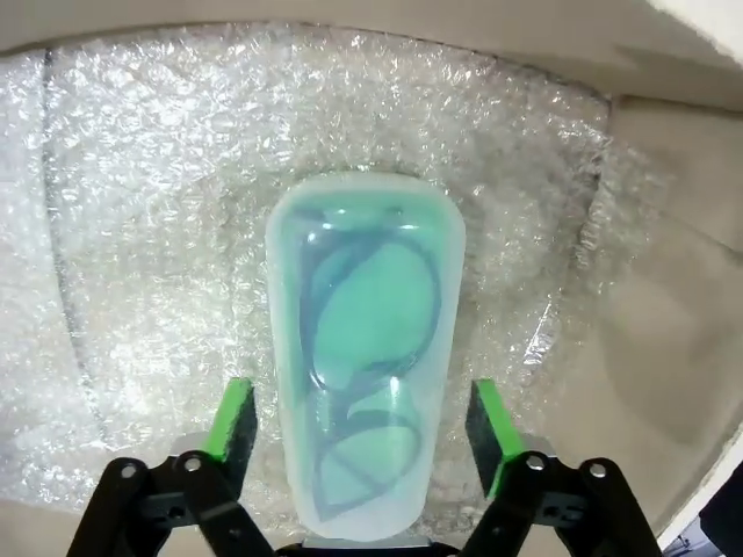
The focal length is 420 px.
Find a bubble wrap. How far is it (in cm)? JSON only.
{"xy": [141, 209], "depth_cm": 13.5}
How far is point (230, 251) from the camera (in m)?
0.144
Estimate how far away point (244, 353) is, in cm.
16.1
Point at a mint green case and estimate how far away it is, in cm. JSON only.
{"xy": [366, 349], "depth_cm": 13.8}
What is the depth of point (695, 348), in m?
0.098
